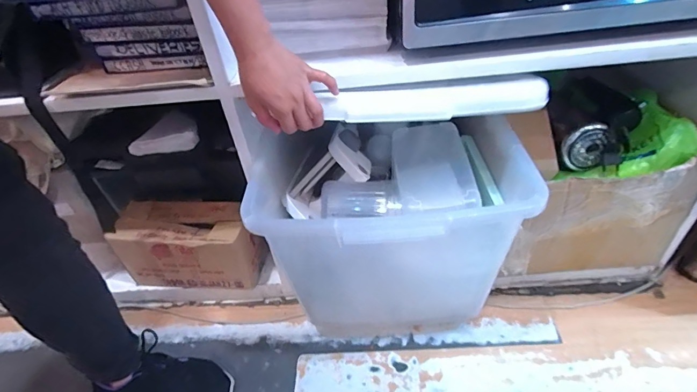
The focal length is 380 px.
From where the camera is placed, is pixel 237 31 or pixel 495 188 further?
pixel 495 188

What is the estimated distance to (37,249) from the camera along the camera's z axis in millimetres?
434

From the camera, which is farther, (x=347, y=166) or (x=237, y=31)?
(x=347, y=166)

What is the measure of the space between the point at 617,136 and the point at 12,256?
2.721 feet

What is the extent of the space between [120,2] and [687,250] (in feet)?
3.32

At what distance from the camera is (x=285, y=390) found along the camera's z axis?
652 mm

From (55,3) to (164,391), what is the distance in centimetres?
57.9

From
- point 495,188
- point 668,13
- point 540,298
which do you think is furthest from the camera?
point 540,298

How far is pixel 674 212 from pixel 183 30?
0.78m

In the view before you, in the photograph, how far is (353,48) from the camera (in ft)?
1.70

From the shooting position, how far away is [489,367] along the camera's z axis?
64.6 centimetres

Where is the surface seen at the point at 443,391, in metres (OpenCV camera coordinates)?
(0.159, 0.325, 0.625)

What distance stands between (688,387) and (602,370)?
0.12 metres

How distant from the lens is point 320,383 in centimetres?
65.3

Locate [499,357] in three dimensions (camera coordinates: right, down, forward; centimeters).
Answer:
(26.5, 28.3, 65.7)

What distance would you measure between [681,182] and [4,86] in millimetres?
964

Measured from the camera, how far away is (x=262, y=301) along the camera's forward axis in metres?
0.79

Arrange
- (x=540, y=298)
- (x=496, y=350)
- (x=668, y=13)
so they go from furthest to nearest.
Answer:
(x=540, y=298) > (x=496, y=350) > (x=668, y=13)

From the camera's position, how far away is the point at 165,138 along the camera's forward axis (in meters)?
0.66

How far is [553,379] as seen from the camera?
2.045 ft

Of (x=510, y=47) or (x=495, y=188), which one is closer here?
(x=510, y=47)

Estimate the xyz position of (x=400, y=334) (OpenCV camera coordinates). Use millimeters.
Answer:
(98, 262, 707)

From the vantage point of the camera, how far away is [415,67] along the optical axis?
0.48 metres
